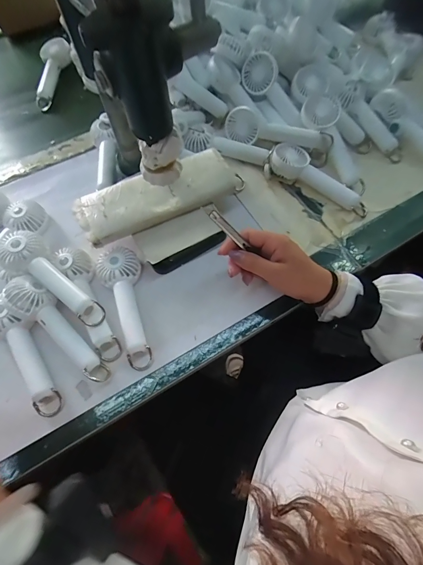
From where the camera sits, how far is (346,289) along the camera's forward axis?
1.194ft

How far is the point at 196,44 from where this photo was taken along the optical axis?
0.307m

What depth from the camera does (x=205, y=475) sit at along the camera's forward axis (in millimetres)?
494

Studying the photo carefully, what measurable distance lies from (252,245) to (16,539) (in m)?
0.338

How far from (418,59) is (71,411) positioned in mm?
833

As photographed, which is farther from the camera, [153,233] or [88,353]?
[153,233]

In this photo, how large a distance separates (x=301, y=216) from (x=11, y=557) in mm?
472

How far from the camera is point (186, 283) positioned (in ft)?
1.419

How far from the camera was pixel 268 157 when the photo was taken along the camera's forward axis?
0.482 metres

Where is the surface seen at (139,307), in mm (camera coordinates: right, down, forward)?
(-94, 33, 409)

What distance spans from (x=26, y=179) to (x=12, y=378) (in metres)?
0.317

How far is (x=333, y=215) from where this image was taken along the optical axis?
46.7 centimetres

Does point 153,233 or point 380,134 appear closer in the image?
point 153,233

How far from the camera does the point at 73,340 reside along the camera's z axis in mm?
376

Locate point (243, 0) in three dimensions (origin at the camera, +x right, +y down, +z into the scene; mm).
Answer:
(55, -487, 539)

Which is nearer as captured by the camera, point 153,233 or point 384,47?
point 153,233

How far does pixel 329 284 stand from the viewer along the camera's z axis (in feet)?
1.202

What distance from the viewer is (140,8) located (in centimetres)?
22.8

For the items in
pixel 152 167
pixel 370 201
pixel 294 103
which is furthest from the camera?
pixel 294 103

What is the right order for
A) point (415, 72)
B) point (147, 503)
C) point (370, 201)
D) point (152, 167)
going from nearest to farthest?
point (152, 167)
point (370, 201)
point (415, 72)
point (147, 503)

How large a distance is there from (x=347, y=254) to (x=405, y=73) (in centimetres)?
42.0

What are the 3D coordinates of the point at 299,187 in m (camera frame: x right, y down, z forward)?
(0.138, -0.148, 0.485)

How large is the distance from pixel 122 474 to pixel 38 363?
72.3 cm
